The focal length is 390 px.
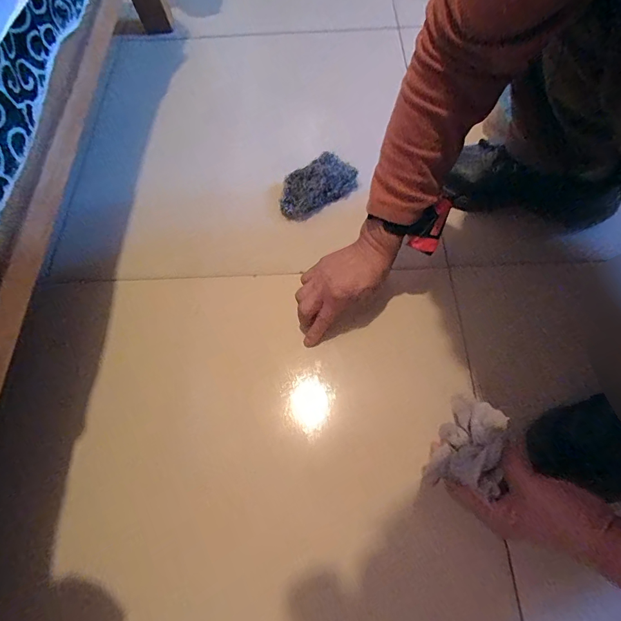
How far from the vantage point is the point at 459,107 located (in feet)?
1.188

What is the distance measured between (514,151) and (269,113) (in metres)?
0.526

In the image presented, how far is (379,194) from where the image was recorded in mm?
436

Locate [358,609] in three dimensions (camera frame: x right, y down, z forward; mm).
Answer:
(52, 323, 417)

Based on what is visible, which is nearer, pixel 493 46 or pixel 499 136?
pixel 493 46

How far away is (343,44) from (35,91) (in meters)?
0.680

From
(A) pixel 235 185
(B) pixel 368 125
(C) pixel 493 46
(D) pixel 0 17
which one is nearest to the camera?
(C) pixel 493 46

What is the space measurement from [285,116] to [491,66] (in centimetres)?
61.6

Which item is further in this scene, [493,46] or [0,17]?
[0,17]

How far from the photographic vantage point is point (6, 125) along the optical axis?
1.218 ft

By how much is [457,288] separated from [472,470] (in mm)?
317

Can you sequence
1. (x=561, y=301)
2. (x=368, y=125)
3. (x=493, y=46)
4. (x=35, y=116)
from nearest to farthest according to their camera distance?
1. (x=493, y=46)
2. (x=35, y=116)
3. (x=561, y=301)
4. (x=368, y=125)

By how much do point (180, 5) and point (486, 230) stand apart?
0.909 metres

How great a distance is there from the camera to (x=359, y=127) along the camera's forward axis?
0.902 metres

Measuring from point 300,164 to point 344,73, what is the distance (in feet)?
0.729

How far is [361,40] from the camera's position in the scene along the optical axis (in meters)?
0.862

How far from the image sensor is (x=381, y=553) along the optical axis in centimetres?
44.5

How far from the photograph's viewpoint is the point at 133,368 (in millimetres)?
590

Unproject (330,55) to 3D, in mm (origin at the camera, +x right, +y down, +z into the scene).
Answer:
(45, -569, 865)

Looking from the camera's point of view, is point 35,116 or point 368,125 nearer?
point 35,116

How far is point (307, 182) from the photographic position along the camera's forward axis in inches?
23.96

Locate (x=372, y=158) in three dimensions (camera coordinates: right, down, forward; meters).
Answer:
(0.148, -0.363, 0.921)

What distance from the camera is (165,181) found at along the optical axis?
754 millimetres
